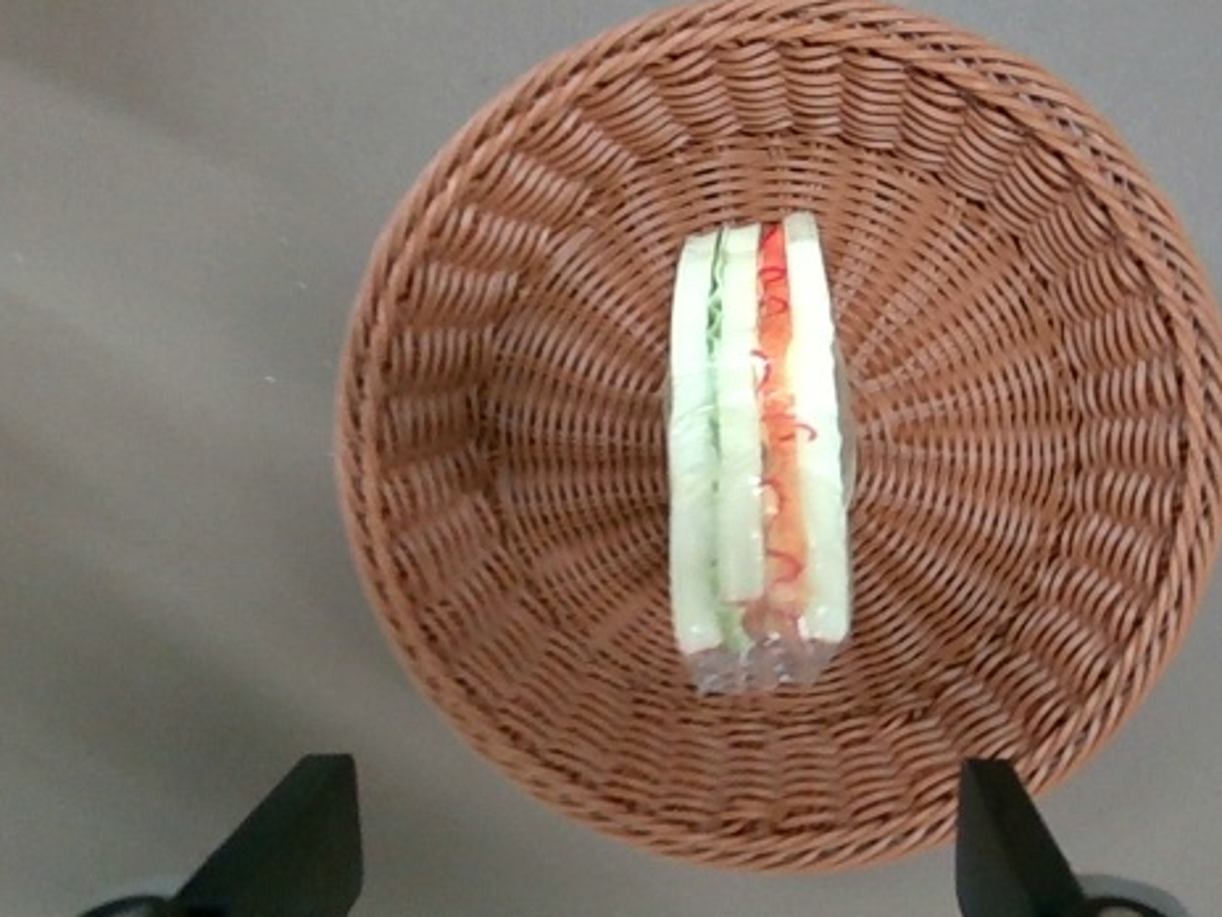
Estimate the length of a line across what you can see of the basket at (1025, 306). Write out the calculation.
Real span ≈ 29.1 cm
Opposite edges: (388, 628), (1180, 232)
Span in pixels = √((1180 - 388)² + (628 - 232)²) = 885 px
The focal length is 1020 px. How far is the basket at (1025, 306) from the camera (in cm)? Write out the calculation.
Depth = focal length × real span / span in pixels = 1020 × 29.1 / 885 = 33.5 cm
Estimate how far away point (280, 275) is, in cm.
38.3
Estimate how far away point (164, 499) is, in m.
0.400
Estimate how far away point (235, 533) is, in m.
0.402
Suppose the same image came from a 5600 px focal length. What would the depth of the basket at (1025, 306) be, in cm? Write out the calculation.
Depth = focal length × real span / span in pixels = 5600 × 29.1 / 885 = 184.1 cm
